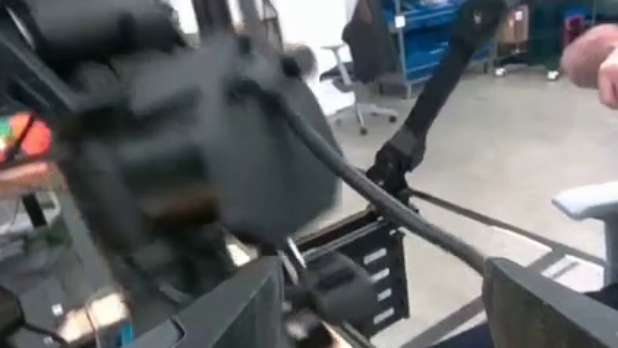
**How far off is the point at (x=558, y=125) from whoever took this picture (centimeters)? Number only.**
368.4

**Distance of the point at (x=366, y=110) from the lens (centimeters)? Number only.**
462.8

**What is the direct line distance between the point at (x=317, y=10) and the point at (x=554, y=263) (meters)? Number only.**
3.311

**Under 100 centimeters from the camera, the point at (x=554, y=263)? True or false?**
false

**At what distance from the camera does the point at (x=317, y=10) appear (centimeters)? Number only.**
450.9

